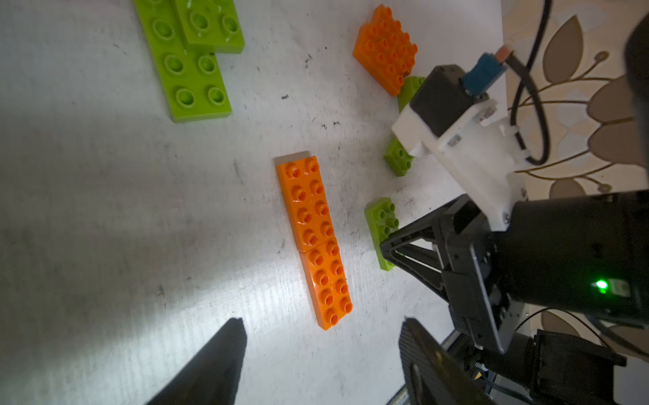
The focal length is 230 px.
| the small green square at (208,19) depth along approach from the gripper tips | 0.08 metres |
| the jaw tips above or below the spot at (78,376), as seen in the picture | Above |
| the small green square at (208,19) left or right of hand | Left |
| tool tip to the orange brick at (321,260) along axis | 0.07 metres |
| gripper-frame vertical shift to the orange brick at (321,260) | 0.03 metres down |
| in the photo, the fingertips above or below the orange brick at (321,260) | Below |
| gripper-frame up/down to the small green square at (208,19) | 0.11 metres up |
